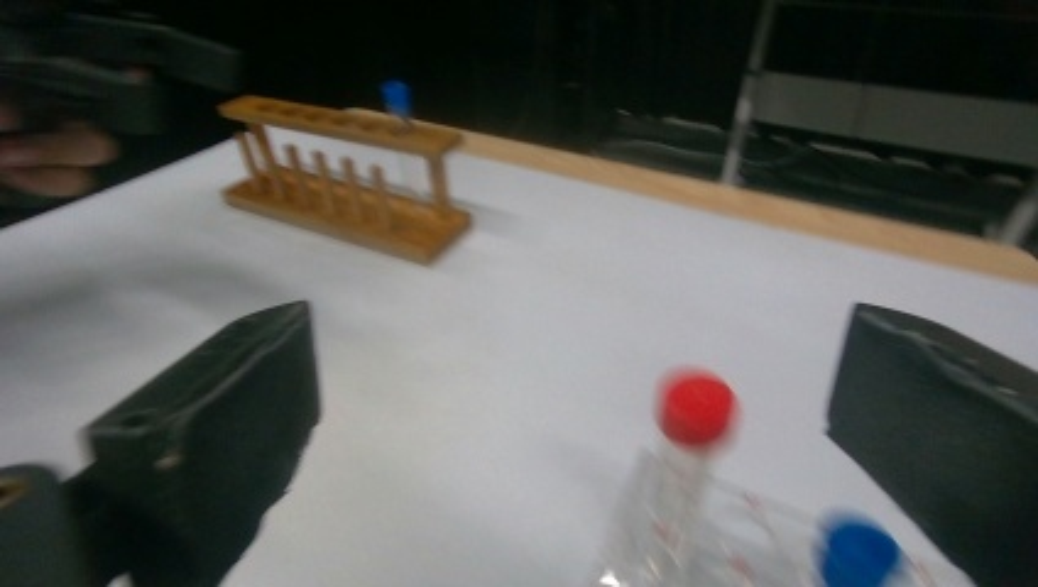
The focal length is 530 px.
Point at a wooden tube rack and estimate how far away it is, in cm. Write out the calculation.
Pixel: (321, 201)
Edge pixels: (327, 234), (357, 113)
Span in pixels = √((357 − 327)² + (234 − 113)²) = 125 px
Real span ≈ 10.5 cm
Distance = focal length × real span ÷ span in pixels = 530 × 10.5 ÷ 125 = 44.5 cm
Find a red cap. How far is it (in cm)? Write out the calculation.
Pixel: (696, 399)
Edge pixels: (659, 407), (733, 407)
Span in pixels = 733 − 659 = 74 px
Real span ≈ 1.9 cm
Distance = focal length × real span ÷ span in pixels = 530 × 1.9 ÷ 74 = 13.6 cm
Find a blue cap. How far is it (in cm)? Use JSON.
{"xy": [395, 89], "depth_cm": 39.0}
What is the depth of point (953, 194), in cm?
170.8
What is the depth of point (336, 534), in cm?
25.0
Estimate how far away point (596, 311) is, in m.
0.37
